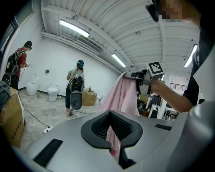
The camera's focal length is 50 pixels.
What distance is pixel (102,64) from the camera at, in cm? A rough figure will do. Close to 328 centimeters.
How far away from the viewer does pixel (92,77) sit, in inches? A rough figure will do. Roughly 117 inches.
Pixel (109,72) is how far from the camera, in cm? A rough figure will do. I'd estimate 385 centimeters.
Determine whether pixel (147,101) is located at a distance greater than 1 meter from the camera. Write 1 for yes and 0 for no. 1
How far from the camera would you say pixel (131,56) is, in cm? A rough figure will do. Somewhere near 228 centimeters.
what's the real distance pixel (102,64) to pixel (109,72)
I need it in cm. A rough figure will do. Somewhere around 81 centimeters.
